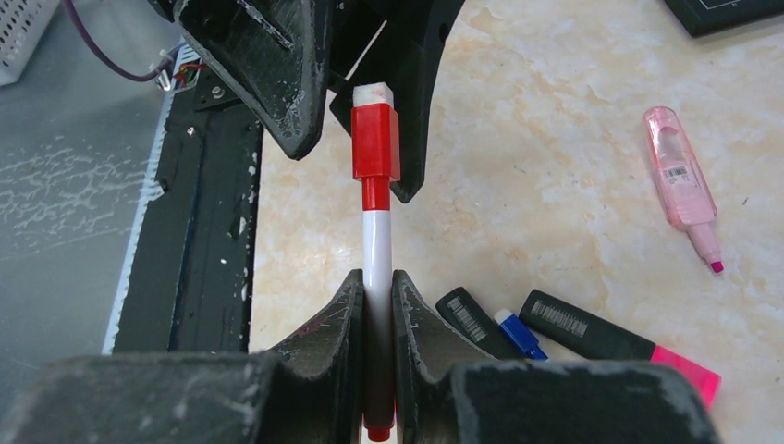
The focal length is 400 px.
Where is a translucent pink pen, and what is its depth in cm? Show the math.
Pixel: (684, 193)
Endpoints: (651, 108), (714, 271)
Size in the image = sqrt((714 - 651)^2 + (271 - 108)^2) = 175 px
Actual size: about 11.6 cm
Depth = focal length * actual size / size in the image = 400 * 11.6 / 175 = 26.5 cm
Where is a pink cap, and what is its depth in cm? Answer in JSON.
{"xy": [706, 381], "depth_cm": 21.0}
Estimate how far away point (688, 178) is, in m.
0.263
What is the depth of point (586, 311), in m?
0.246
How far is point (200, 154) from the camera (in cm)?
40.9
